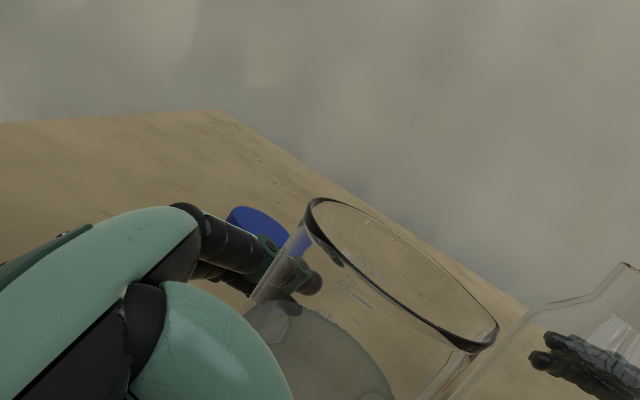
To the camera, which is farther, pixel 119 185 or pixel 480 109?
pixel 480 109

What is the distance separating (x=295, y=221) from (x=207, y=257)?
0.28 metres

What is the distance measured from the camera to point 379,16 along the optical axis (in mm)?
677

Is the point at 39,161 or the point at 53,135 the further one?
the point at 53,135

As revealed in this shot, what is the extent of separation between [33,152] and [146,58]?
0.54 meters

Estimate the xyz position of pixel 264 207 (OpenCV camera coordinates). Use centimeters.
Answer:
(-5.4, 0.7, 39.4)

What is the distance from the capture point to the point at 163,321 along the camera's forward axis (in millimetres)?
73

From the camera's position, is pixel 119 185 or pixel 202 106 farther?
pixel 202 106

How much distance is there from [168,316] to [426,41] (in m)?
0.70

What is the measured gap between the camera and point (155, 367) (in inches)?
2.69

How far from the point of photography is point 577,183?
28.38 inches

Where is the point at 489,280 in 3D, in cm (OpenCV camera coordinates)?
(32.4, 15.4, 77.5)

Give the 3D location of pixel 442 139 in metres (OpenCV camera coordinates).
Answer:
(0.217, -0.107, 0.718)

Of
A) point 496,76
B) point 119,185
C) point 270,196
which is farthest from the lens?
point 496,76

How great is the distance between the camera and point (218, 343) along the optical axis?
0.07 metres

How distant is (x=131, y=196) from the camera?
0.876ft

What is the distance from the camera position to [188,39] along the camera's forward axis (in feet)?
2.32

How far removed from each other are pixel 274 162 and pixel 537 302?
1.904 ft

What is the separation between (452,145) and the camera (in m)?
0.72

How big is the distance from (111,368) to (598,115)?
826 mm

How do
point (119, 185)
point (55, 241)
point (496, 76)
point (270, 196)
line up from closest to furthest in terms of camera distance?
point (55, 241), point (119, 185), point (270, 196), point (496, 76)

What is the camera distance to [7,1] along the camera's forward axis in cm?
71.2

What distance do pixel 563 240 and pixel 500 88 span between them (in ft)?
1.00
